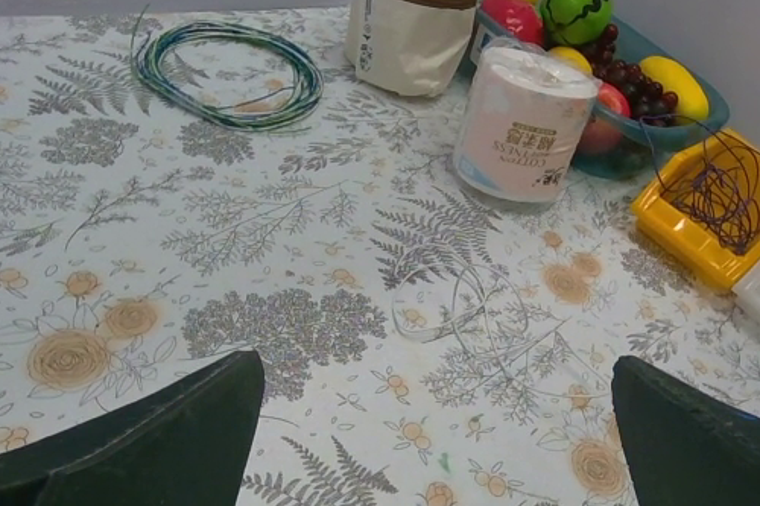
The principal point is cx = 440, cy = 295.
**Question:** Can you work out the 3D position of the paper roll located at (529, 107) relative to the camera? Please use x forward, y left, z up and give the numbers in centimeters.
**Answer:** (48.9, -7.3, 15.5)

